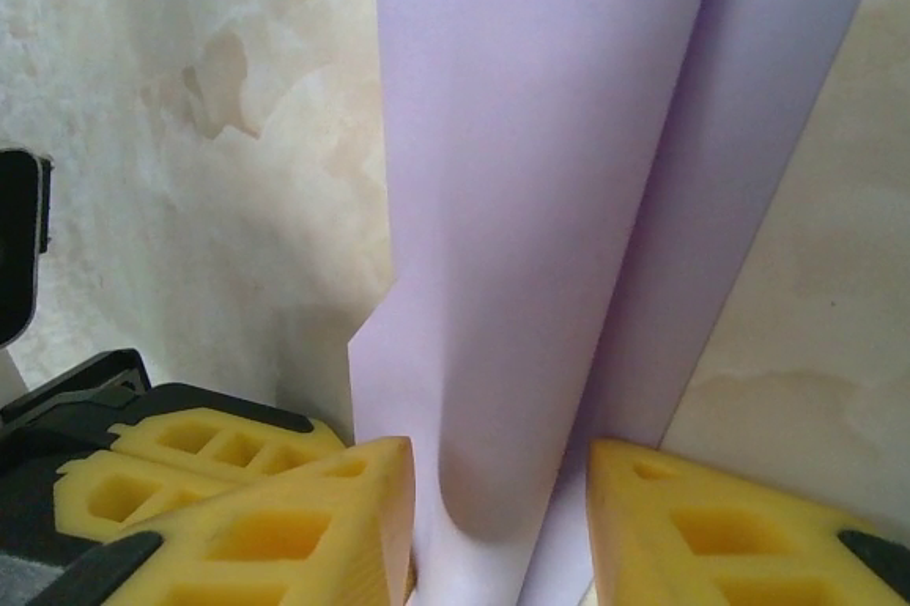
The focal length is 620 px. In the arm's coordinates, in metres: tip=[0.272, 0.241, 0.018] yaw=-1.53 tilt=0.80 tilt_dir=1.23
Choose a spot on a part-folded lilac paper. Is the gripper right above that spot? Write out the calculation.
Part-folded lilac paper: pixel (578, 205)
Where the gripper would land: (508, 468)
Gap right in the picture ≈ 0.016 m
Gap up in the picture ≈ 0.042 m
Picture right, in the arm's axes = (cos(yaw), sin(yaw)) = (cos(-1.53), sin(-1.53)) = (0.041, -0.999)
Picture up, in the arm's axes = (-sin(yaw), cos(yaw)) = (0.999, 0.041)
Move = gap right × picture right + gap up × picture up = 0.016 × (0.041, -0.999) + 0.042 × (0.999, 0.041) = (0.043, -0.014) m
Goal = tip + move = (0.272, 0.241) + (0.043, -0.014) = (0.315, 0.227) m
Length of the move = √(0.043² + (-0.014)²) = 0.045 m
Lined up (within 0.02 m)? 0.045 ≥ 0.02, so no
